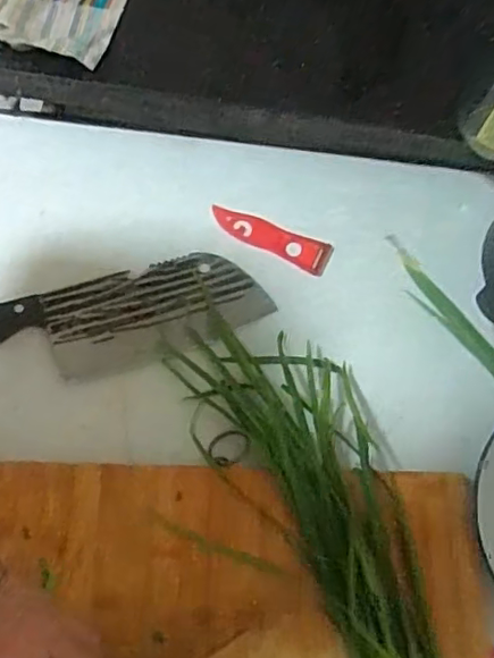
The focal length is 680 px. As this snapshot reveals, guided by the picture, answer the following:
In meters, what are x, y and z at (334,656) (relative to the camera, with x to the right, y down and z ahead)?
(0.056, 0.210, 0.431)

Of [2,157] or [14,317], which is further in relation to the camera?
[2,157]

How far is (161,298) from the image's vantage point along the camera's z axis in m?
0.54

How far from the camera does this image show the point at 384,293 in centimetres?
54.2

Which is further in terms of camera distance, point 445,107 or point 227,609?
point 445,107

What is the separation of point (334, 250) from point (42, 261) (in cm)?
24.2

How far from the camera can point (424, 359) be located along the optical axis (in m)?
0.52

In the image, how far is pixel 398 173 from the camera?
0.61 m

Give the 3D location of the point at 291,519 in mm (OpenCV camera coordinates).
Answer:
(30, 130, 462)

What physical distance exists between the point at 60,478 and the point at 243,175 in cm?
30.4

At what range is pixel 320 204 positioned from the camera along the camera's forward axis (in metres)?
0.59

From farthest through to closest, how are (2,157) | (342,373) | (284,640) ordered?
1. (2,157)
2. (342,373)
3. (284,640)

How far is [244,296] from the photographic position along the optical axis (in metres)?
0.55

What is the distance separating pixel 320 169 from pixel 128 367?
0.25 meters

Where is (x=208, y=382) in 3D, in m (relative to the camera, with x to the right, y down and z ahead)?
(-0.030, 0.041, 0.512)

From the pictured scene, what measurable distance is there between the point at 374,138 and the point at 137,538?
370mm

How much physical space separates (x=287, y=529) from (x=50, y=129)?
404mm

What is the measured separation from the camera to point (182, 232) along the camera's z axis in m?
0.57

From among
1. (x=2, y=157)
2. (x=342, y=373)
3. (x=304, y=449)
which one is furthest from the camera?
(x=2, y=157)

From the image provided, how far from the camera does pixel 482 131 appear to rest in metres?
0.51

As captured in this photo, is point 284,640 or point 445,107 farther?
point 445,107

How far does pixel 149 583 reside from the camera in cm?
44.4

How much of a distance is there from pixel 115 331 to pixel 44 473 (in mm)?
123
